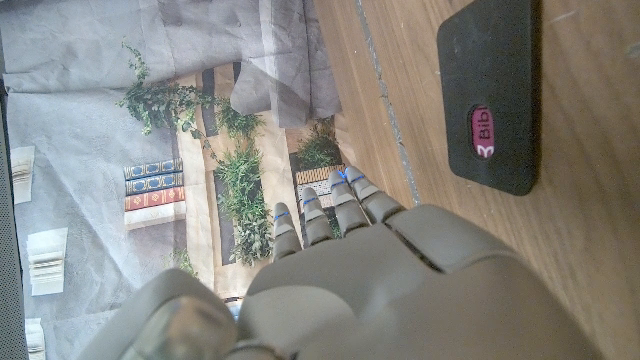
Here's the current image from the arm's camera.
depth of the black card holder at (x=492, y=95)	12.2 centimeters
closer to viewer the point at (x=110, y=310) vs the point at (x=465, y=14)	the point at (x=465, y=14)
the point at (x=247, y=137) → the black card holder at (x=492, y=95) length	47.6 centimeters
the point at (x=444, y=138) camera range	18.2 centimeters
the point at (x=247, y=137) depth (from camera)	51.9 centimeters
